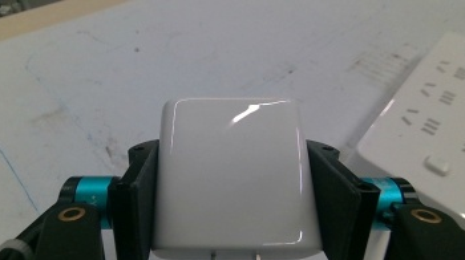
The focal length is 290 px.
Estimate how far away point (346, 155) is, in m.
0.213
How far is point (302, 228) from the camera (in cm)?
8.9
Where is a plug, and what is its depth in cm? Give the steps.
Position in the image: (237, 207)
Edges: (156, 206), (314, 206)
Span in the image = 314 - 156 = 158 px
Real span ≈ 5.1 cm
Distance from the camera = focal length × real span / span in the image = 290 × 5.1 / 158 = 9.4 cm
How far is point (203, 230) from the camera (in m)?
0.090
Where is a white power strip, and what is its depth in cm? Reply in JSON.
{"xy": [423, 143], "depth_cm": 18.2}
